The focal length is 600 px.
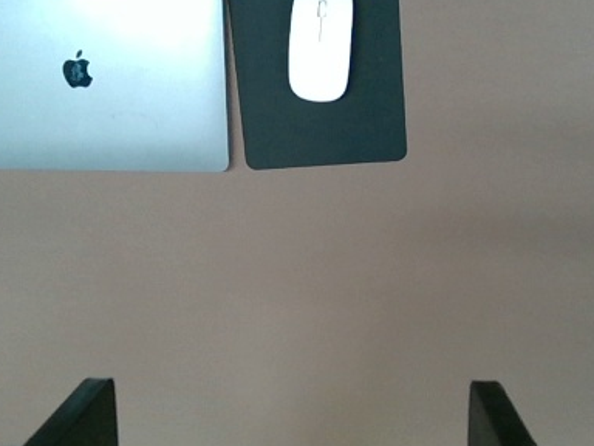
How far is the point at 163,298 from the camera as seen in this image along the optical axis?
0.672 m

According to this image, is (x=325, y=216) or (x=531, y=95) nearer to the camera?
(x=531, y=95)

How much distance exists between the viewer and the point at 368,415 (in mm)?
684

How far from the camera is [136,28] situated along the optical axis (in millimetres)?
582

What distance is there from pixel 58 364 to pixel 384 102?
0.474m

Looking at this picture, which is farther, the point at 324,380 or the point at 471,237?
the point at 324,380

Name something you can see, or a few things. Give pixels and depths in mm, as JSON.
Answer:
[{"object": "mouse", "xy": [320, 41], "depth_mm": 562}]

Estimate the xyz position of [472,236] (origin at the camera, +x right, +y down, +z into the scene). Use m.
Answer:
(0.181, 0.013, 0.610)

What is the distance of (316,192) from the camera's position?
2.026ft

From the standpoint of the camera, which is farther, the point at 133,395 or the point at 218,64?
the point at 133,395

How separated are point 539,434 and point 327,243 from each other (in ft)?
1.055

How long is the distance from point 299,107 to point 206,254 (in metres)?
0.187

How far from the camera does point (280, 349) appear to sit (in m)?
0.673

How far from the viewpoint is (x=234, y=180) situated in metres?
0.624

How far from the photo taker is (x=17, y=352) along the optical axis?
71.4cm

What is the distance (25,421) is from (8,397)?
1.42 inches

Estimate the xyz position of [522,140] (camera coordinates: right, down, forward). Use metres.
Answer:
(0.222, -0.082, 0.577)

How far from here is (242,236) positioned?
64.1cm
